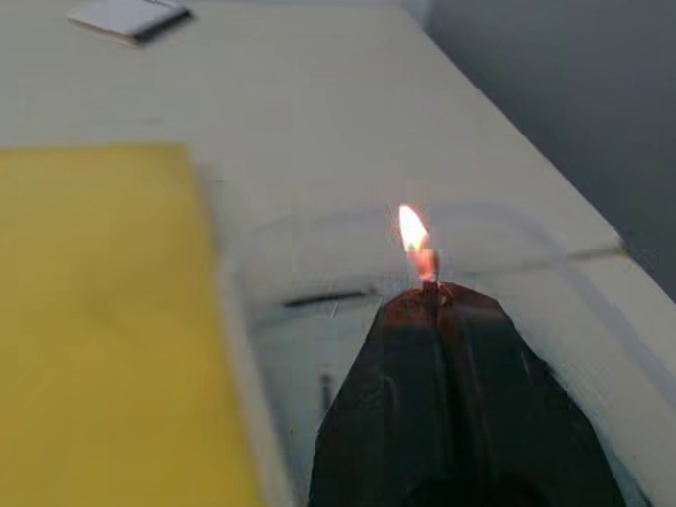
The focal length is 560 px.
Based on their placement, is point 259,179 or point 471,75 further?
point 471,75

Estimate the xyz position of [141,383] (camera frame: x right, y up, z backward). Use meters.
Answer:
(-0.073, -0.048, -0.215)

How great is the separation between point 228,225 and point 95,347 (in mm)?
96

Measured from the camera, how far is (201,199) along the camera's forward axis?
29.6 centimetres

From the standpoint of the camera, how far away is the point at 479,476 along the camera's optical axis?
6.0cm

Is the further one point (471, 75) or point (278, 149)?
point (471, 75)

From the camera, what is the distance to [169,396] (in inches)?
8.36

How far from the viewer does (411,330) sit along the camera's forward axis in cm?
7.6

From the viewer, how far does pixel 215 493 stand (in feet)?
0.617

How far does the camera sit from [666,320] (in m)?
0.300

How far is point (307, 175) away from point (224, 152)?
5.5cm

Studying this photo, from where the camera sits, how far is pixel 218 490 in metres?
0.189

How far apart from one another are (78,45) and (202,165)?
0.634 feet

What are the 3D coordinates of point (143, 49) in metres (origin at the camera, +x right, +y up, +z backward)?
(-0.155, 0.164, -0.456)

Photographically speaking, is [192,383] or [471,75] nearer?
[192,383]

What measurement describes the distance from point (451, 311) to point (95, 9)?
0.520 metres

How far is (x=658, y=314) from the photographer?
0.302 meters
